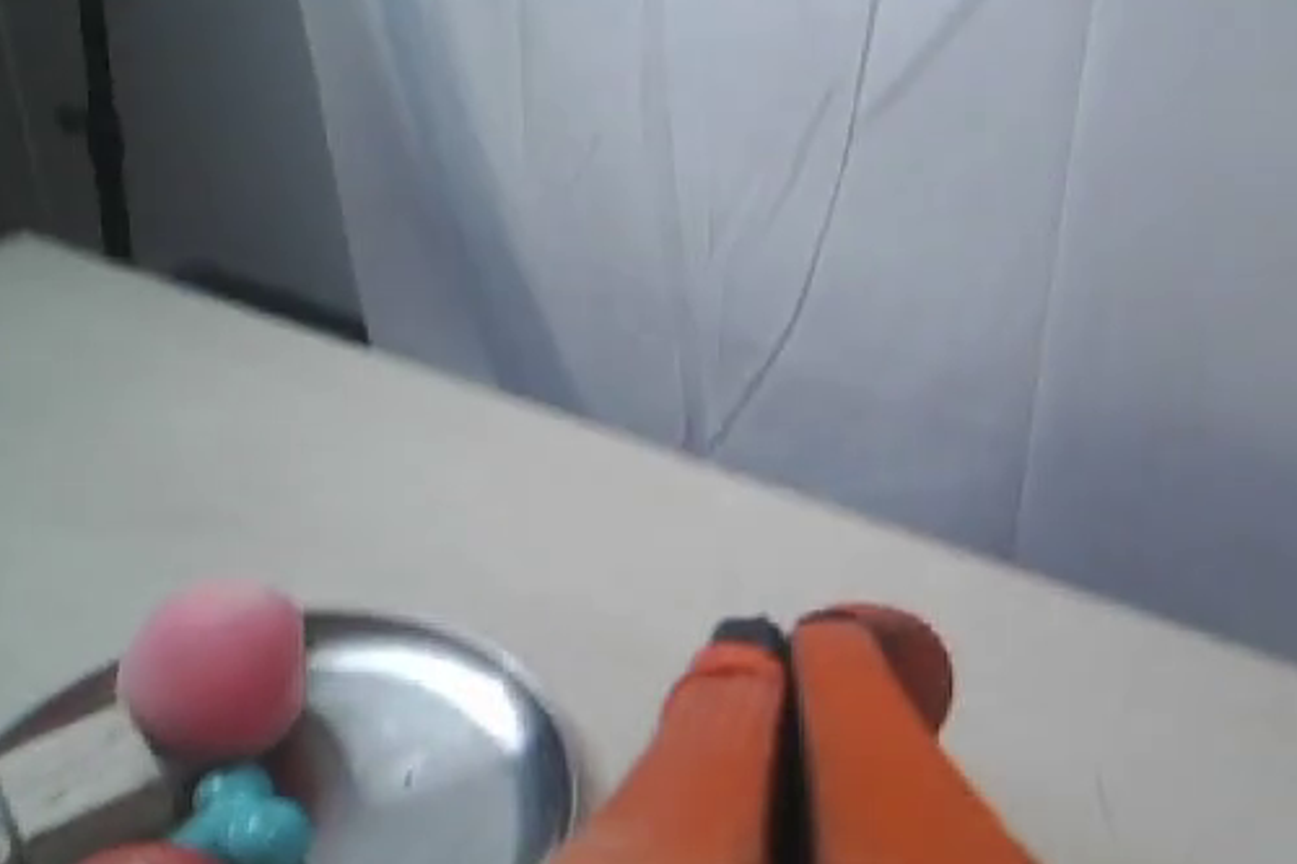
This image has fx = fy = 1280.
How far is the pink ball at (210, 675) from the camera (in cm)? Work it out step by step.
Physical size ≈ 7.2 cm
Opposite edges: (210, 585), (210, 758)
Size in the image = 758 − 585 = 173 px
Distance from the camera = focal length × physical size / size in the image = 1280 × 7.2 / 173 = 53.3 cm
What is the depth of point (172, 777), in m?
0.533
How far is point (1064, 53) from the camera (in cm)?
74.1
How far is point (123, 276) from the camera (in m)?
1.026
